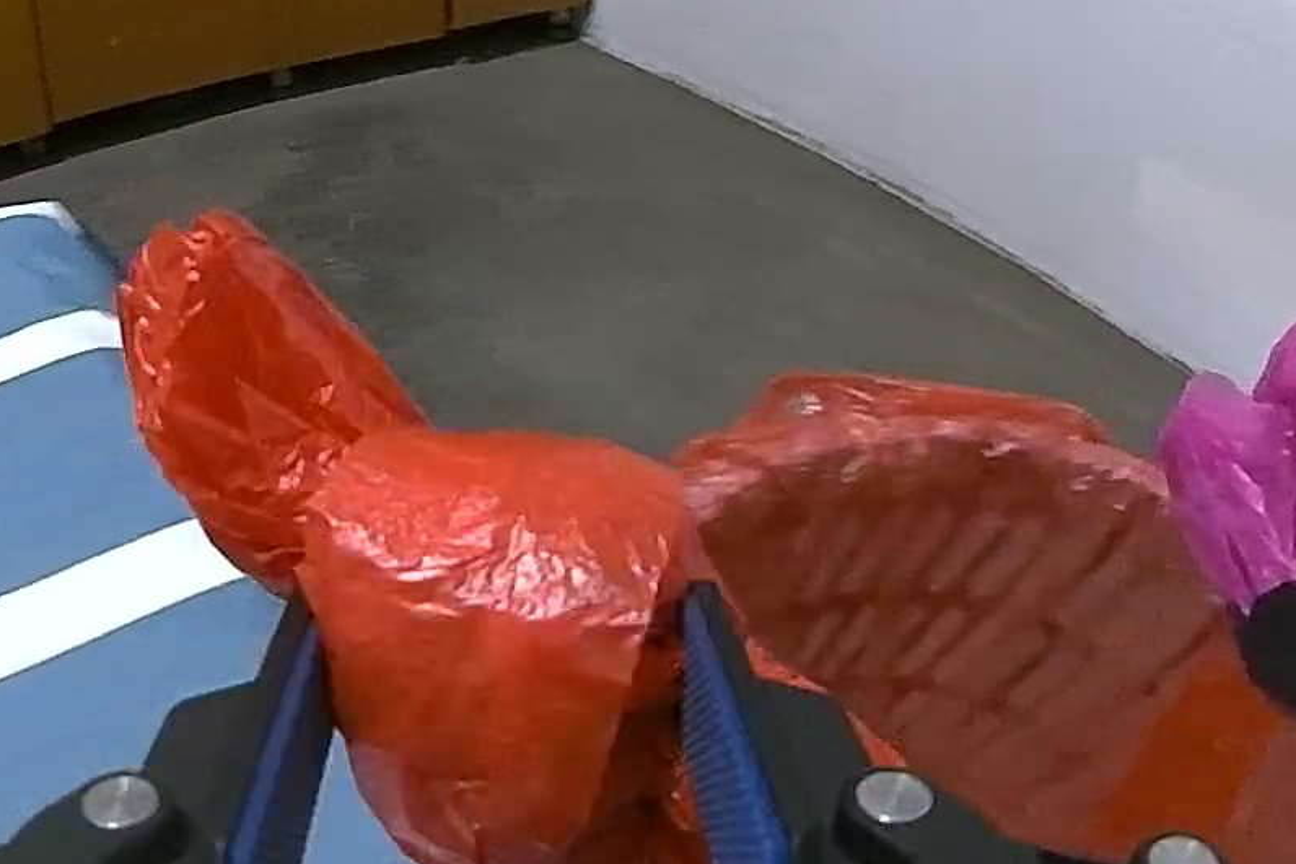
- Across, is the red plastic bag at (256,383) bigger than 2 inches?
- No
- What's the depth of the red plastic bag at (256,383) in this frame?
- Close to 4.5 inches.
